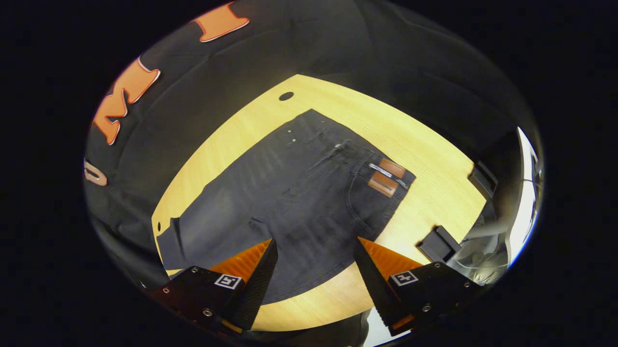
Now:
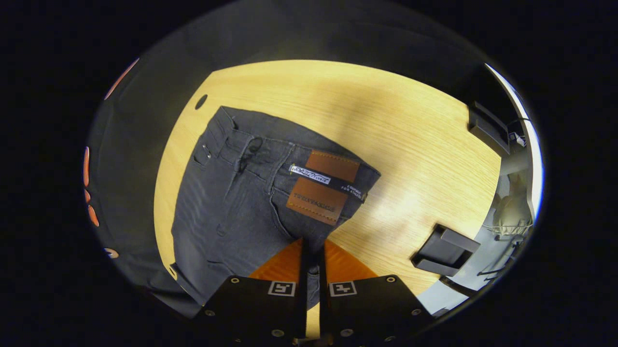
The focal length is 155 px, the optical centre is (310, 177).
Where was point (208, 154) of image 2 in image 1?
[294, 138]
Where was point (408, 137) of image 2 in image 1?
[429, 171]
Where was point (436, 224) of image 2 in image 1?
[435, 226]
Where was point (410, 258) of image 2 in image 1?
[416, 244]
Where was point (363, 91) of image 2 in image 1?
[413, 138]
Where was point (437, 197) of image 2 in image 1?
[437, 208]
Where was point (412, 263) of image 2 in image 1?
[416, 248]
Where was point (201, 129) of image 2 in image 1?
[286, 117]
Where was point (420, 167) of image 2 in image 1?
[431, 189]
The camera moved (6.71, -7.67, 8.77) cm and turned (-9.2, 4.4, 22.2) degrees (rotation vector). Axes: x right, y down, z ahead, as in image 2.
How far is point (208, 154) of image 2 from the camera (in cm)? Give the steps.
Same point in image 1: (294, 138)
Lens distortion: too large to triangulate
Depth by eye ≈ 22.2 cm
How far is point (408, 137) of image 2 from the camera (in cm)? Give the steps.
Same point in image 1: (429, 171)
Lens distortion: too large to triangulate
Depth by eye ≈ 13.7 cm
